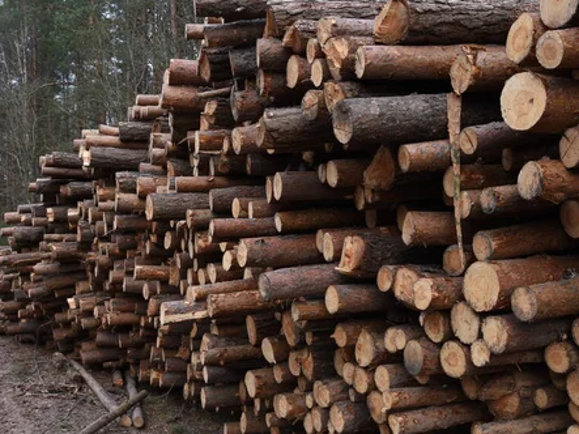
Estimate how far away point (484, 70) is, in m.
3.285
